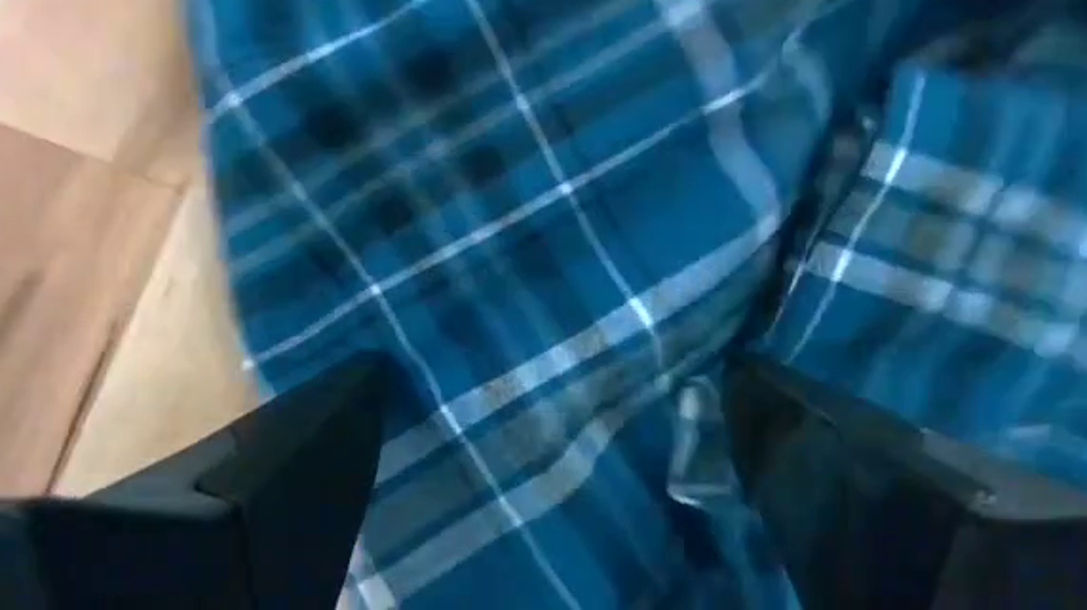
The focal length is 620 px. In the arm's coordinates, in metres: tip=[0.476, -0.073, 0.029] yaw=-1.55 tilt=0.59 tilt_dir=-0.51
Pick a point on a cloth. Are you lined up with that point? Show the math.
Cloth: at (612, 152)
Where the gripper would land: (557, 380)
Offset right in the image ~ 0.008 m
Offset up in the image ~ 0.041 m
Image right, in the arm's axes = (cos(yaw), sin(yaw)) = (cos(-1.55), sin(-1.55)) = (0.021, -1.000)
Image up, in the arm's axes = (-sin(yaw), cos(yaw)) = (1.000, 0.021)
Move = offset right * image right + offset up * image up = 0.008 * (0.021, -1.000) + 0.041 * (1.000, 0.021) = (0.041, -0.007) m
Goal = tip + move = (0.476, -0.073) + (0.041, -0.007) = (0.517, -0.080) m
Length of the move = sqrt(0.041**2 + (-0.007)**2) = 0.042 m
Lined up (within 0.02 m)? 0.042 >= 0.02, so no
